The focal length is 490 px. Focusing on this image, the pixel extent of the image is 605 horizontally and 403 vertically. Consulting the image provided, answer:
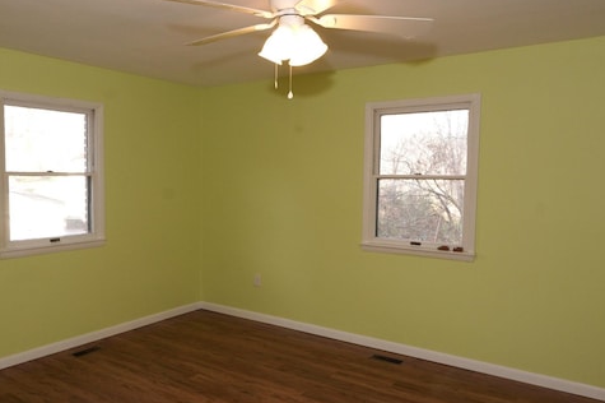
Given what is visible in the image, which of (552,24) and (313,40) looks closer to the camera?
(313,40)

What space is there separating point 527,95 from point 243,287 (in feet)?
10.1

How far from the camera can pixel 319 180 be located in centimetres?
452

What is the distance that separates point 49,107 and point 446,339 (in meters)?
3.67

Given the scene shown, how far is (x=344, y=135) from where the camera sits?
437 centimetres

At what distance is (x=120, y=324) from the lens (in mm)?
4421

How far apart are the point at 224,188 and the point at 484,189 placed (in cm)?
255

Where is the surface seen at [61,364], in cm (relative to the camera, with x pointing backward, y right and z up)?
(-365, -187, -126)

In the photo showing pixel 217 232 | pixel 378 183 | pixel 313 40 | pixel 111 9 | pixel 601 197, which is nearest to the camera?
pixel 313 40

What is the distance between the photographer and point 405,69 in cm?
406

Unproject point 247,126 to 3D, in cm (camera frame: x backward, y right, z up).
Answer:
(-494, -56, 75)

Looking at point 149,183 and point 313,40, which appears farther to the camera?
point 149,183

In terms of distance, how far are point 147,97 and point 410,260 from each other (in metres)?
2.84

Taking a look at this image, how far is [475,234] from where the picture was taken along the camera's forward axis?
3814mm

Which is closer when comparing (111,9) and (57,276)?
(111,9)

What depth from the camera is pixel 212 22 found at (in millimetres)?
2963

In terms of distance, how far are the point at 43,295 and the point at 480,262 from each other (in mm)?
3431

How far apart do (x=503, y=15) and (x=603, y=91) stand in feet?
3.19

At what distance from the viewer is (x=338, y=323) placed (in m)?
4.45

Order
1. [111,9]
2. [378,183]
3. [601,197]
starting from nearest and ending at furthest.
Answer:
1. [111,9]
2. [601,197]
3. [378,183]

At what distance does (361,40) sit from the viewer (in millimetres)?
3405

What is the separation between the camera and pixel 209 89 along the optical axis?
518cm

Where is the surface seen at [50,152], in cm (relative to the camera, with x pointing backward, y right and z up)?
(-387, -206, 40)
